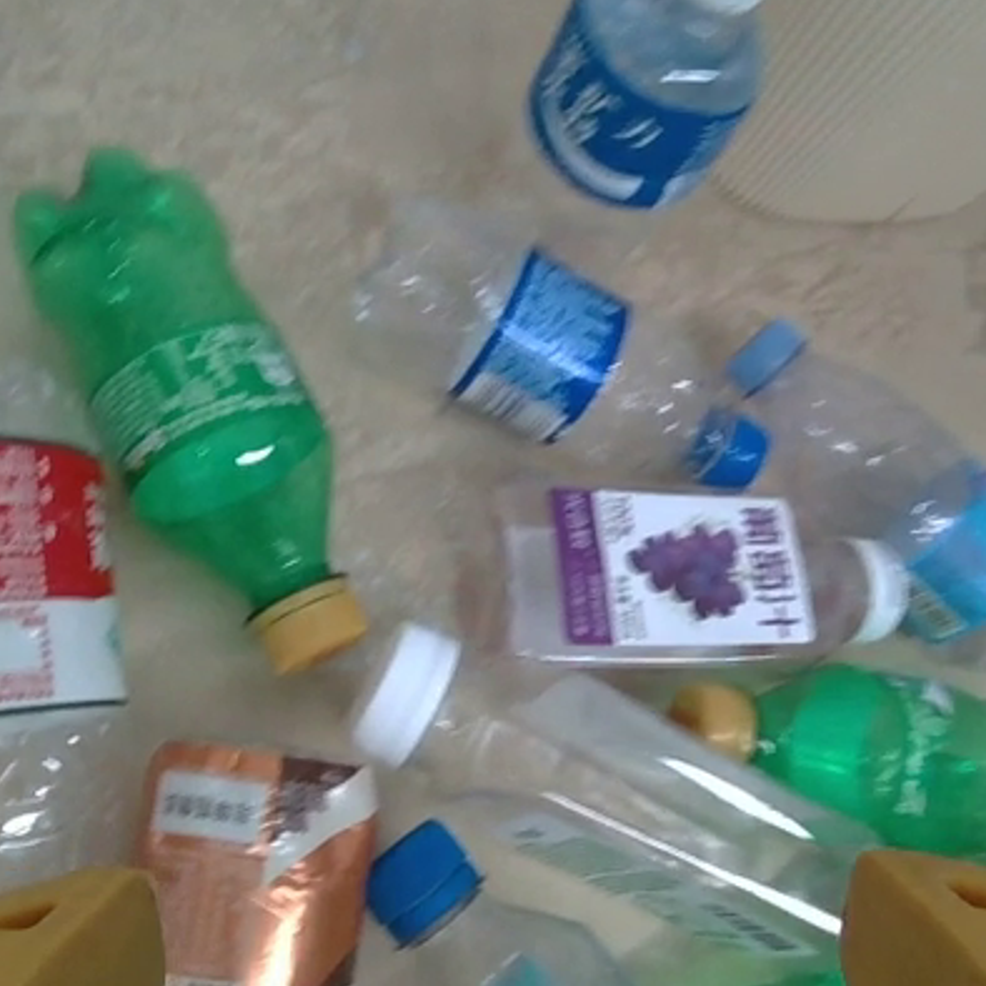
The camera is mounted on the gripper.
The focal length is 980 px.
(1) A crop window is centered on the green bottle at (208, 424). To re-center it on the blue-labelled bottle at (649, 81), which way should it slide, left or right?
Solution: Right.
(2) A vertical partition drawn in the image halfway between the blue-labelled bottle at (649, 81) and the green bottle at (208, 424) splits the picture in two. Which part holds the green bottle at (208, 424): left or right?
Solution: Left.
(3) If this image were a map with north pointing down, which of the blue-labelled bottle at (649, 81) or the green bottle at (208, 424) would lie further north?
Solution: The green bottle.
